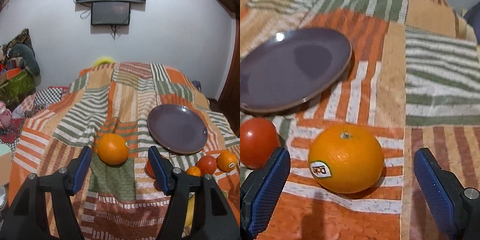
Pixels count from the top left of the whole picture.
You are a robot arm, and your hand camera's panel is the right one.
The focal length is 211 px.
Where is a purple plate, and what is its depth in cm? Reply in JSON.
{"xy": [289, 68], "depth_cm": 30.8}
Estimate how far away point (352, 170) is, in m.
0.146
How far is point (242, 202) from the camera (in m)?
0.065
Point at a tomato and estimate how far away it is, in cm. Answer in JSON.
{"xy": [257, 141], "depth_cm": 17.2}
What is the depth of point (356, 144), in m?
0.158
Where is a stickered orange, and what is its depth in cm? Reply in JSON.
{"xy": [347, 157], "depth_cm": 14.9}
